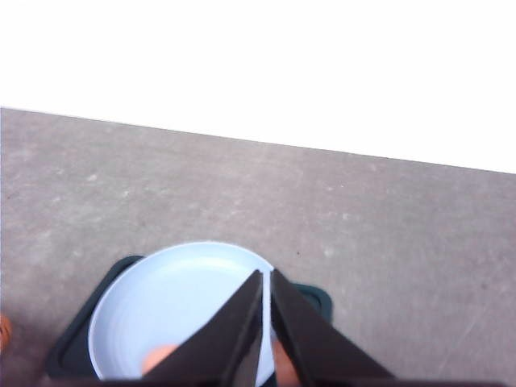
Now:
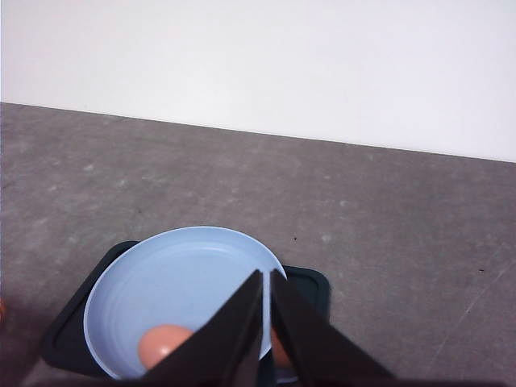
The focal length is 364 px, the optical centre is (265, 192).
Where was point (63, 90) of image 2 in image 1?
[65, 97]
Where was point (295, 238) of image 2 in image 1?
[298, 252]
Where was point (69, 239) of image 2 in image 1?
[74, 253]
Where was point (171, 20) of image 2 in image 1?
[174, 30]
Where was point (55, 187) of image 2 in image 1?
[58, 198]
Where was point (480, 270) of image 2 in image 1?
[482, 287]
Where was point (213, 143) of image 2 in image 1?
[215, 152]
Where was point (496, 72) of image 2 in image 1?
[499, 85]
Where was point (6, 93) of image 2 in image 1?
[8, 99]
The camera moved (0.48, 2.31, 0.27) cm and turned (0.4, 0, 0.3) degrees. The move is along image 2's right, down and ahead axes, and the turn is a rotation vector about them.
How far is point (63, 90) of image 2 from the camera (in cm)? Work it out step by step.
In image 1: (65, 97)
Lens distortion: small
Without the rotation = (65, 97) rotated by (-0.4, 0, -0.3) degrees = (65, 101)
Parallax in y = 101 - 90 = 11 px
Pixels from centre = 101 - 192 = -91 px
Depth = (focal length * move down - pixels from centre * move ahead) / parallax = (364 * 2.31 - (-91) * 0.27) / 11 = (840.84 - (-24.57)) / 11 = 865.41 / 11 = 78.7 cm
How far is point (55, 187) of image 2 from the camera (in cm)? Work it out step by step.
In image 1: (58, 198)
Lens distortion: small
Without the rotation = (58, 198) rotated by (-0.4, 0, -0.3) degrees = (58, 202)
Parallax in y = 202 - 187 = 15 px
Pixels from centre = 202 - 192 = 10 px
Depth = (focal length * move down - pixels from centre * move ahead) / parallax = (364 * 2.31 - 10 * 0.27) / 15 = (840.84 - 2.7) / 15 = 838.14 / 15 = 55.9 cm
